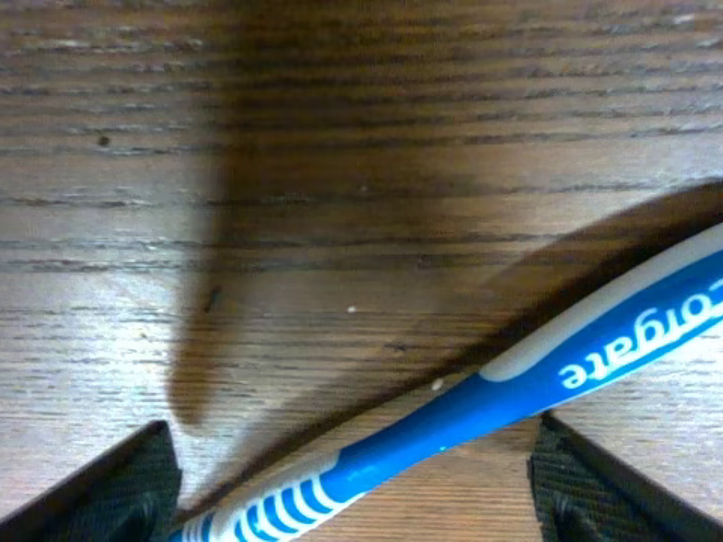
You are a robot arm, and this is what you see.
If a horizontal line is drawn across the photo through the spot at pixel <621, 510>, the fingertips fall above it.
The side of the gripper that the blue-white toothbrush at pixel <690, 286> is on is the right.
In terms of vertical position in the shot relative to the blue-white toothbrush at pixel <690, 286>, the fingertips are further down.
